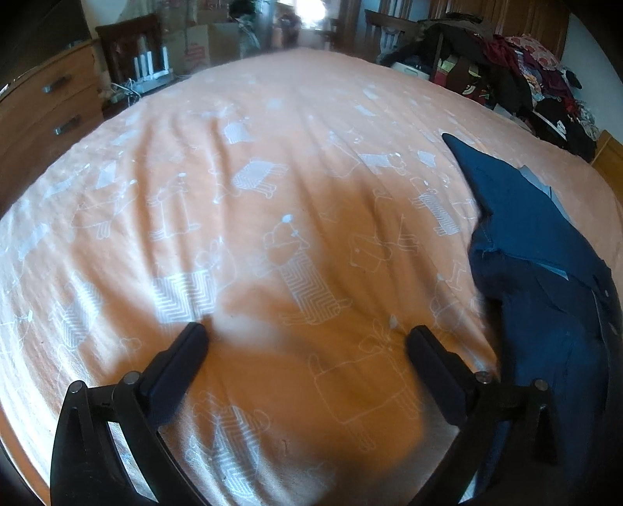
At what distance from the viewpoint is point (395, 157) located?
20.9 cm

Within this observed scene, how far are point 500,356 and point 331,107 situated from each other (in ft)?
1.038

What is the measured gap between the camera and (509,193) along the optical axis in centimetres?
20.6

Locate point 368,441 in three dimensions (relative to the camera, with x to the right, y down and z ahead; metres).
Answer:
(0.026, 0.080, 0.083)

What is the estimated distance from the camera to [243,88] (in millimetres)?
281

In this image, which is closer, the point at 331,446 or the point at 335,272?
the point at 331,446

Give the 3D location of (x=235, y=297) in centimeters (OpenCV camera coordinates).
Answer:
(-3.6, 1.8, 11.4)

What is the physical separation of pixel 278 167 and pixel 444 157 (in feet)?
0.686

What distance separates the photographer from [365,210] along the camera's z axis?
15.5 cm

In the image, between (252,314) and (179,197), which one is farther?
(179,197)

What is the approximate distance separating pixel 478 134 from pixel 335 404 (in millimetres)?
577

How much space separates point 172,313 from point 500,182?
13.78 inches

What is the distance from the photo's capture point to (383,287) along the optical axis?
4.99 inches

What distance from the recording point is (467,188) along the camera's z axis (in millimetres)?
209

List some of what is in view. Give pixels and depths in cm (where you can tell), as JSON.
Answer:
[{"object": "orange bedspread", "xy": [273, 164], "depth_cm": 17.0}, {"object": "wooden dresser", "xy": [43, 113]}]

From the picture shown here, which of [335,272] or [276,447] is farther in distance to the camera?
[335,272]

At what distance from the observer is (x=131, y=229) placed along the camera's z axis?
0.413ft

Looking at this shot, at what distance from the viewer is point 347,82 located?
14.85 inches
